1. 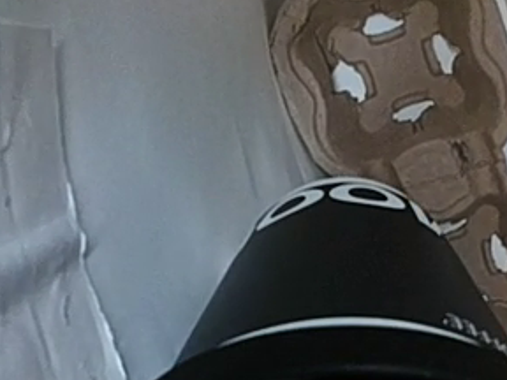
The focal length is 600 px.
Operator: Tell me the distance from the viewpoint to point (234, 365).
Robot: ~0.074 meters
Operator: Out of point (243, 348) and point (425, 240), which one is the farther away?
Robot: point (425, 240)
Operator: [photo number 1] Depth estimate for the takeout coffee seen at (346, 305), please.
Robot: ~0.085 meters
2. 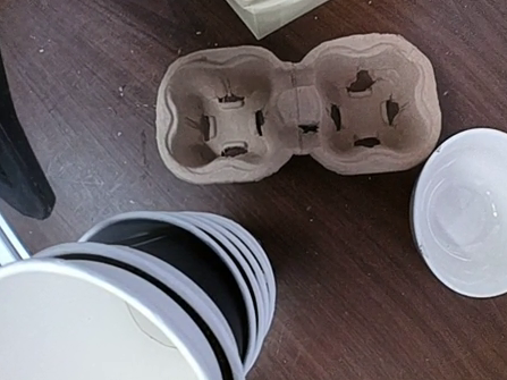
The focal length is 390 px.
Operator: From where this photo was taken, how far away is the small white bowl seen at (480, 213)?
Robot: ~0.277 meters
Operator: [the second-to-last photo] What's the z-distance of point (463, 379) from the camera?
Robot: ~0.068 meters
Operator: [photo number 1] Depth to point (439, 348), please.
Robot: ~0.071 meters
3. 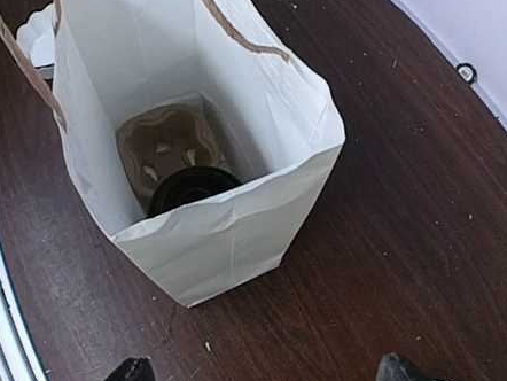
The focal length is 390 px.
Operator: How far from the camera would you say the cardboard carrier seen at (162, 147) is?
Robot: ~0.465 meters
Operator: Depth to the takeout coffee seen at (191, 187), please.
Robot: ~0.323 meters
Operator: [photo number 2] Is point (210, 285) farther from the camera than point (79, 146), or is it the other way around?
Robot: point (79, 146)
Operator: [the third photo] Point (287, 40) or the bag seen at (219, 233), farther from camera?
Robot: point (287, 40)
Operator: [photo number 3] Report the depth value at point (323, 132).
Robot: ~0.192 meters
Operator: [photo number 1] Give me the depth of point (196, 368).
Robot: ~0.077 meters
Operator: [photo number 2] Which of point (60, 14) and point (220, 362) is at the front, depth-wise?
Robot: point (220, 362)
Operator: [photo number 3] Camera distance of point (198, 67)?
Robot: ~0.393 meters
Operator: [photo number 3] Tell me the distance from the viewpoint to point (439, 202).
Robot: ~0.457 meters
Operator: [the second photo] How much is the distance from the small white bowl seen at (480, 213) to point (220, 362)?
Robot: ~0.269 meters
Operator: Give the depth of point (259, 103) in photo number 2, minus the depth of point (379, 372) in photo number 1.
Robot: 0.254 meters
